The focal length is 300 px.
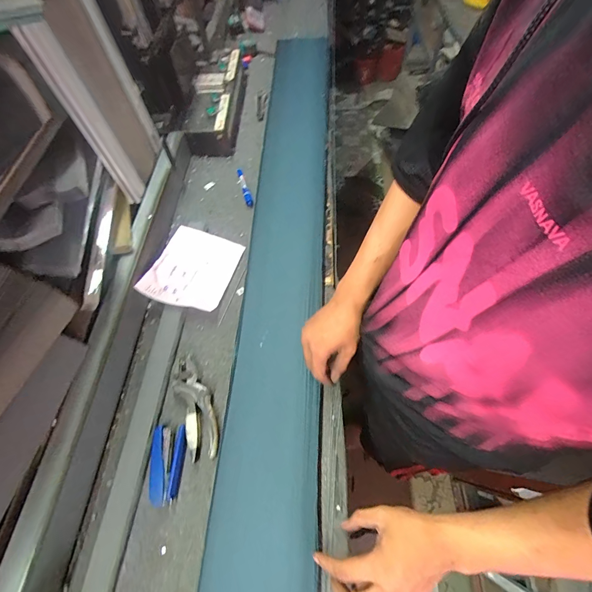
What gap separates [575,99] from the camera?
17.6 cm

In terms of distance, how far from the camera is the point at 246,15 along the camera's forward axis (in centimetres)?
130.0

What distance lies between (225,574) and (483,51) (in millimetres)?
661

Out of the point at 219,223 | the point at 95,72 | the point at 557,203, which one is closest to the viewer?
the point at 557,203

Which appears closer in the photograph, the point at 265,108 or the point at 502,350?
the point at 502,350

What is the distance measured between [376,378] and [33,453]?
0.49 m

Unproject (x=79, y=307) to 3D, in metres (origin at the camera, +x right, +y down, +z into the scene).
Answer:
(-0.356, 0.019, 0.500)

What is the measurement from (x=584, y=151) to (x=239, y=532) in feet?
1.85

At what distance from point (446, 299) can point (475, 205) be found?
3.48 inches

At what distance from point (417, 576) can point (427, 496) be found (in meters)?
1.09

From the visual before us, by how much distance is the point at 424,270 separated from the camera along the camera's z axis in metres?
0.32

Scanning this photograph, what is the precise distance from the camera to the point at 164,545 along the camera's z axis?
44.1cm

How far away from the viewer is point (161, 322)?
59.7 centimetres

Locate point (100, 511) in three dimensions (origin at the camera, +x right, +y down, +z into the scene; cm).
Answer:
(-29.8, 32.8, 46.1)

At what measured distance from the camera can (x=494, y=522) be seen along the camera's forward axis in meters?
0.35

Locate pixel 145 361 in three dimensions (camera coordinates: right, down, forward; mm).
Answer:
(-286, 124, 578)

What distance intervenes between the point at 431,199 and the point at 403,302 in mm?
122

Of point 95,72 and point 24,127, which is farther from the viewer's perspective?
point 95,72

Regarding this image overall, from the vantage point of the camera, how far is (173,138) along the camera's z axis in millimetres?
781

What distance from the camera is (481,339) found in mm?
244

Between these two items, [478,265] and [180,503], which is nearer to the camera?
[478,265]

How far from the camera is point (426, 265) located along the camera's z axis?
0.32 m

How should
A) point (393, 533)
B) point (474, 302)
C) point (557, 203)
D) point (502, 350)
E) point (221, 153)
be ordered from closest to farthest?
point (557, 203)
point (502, 350)
point (474, 302)
point (393, 533)
point (221, 153)
